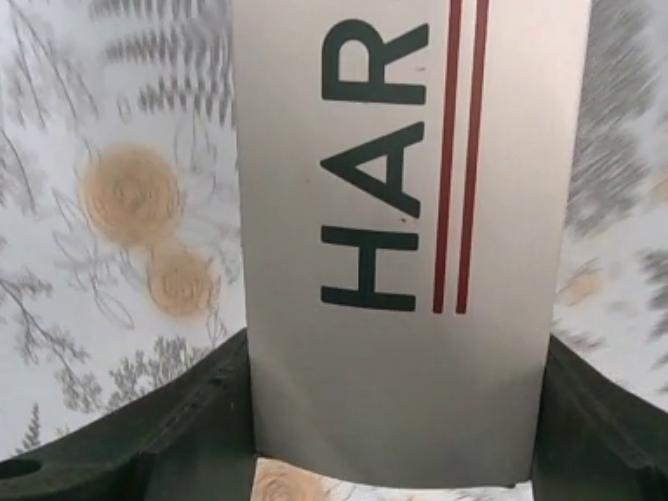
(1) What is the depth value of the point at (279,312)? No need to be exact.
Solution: 12 cm
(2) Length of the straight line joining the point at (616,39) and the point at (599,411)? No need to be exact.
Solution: 22 cm
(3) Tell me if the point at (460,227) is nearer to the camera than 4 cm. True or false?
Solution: false
